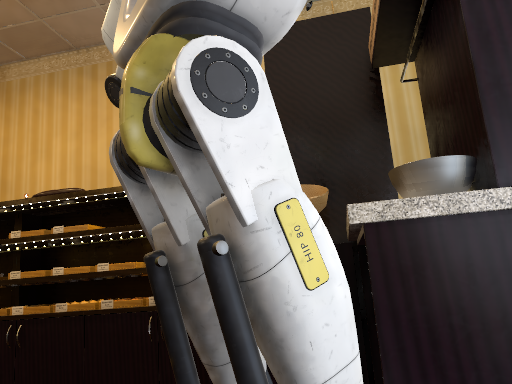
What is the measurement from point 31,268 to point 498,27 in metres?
4.04

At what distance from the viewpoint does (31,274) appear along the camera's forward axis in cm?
316.6

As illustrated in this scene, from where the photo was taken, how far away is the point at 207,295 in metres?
0.54

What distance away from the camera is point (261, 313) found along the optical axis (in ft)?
1.34

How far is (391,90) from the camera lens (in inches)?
139.78

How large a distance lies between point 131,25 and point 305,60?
45.05 inches

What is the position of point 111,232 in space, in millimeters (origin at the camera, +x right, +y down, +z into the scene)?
(-1120, 314, 3169)

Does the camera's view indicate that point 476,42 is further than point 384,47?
No

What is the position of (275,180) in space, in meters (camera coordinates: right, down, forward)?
(0.020, -0.012, 0.416)

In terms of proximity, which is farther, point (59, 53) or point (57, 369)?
point (59, 53)

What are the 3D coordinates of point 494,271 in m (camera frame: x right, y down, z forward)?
(0.481, 0.160, 0.824)

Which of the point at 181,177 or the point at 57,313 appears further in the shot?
the point at 57,313

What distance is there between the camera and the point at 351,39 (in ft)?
5.14

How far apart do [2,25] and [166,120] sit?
4399 mm

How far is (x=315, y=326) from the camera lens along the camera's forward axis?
39.9 centimetres

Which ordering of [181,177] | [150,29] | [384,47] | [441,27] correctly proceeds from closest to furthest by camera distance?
[181,177]
[150,29]
[441,27]
[384,47]

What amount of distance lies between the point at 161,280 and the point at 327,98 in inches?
46.23

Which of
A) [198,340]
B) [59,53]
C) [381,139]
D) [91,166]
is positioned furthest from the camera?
[59,53]

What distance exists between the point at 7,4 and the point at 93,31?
0.74 m

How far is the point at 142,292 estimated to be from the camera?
3.65 meters

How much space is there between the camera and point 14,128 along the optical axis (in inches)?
170.57

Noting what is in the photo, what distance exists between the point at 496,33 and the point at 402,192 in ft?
1.33

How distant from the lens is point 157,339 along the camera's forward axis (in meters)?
2.68
